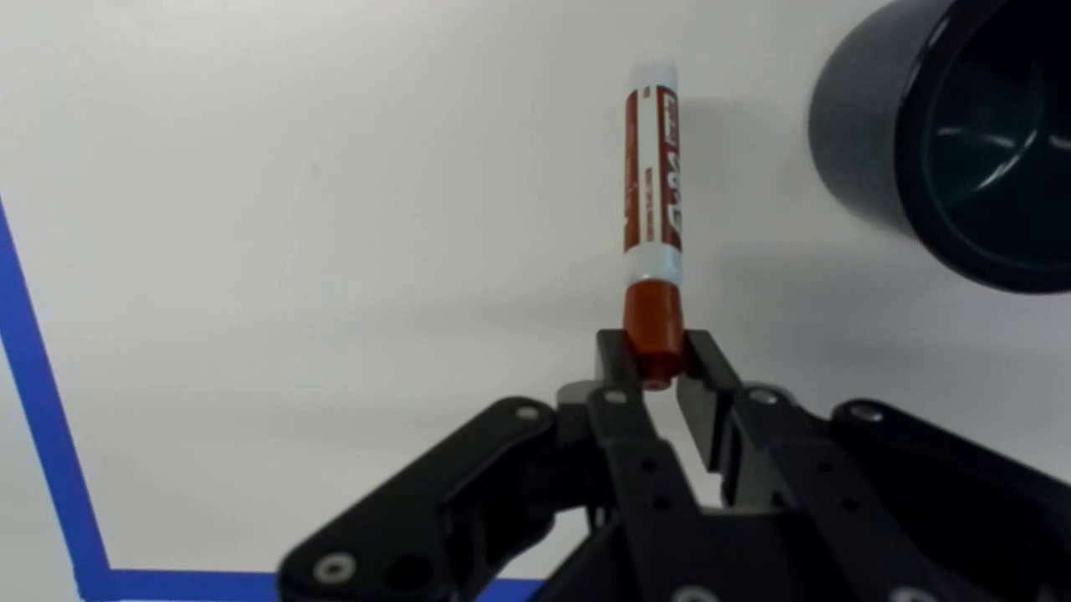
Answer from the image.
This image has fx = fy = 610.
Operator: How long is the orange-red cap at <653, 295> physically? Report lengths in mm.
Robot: 30
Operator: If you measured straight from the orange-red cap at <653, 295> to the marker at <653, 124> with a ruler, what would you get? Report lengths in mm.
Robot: 61
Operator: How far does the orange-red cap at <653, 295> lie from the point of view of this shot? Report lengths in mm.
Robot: 167
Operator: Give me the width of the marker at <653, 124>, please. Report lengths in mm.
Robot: 16
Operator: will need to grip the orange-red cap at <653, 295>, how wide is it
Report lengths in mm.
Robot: 15
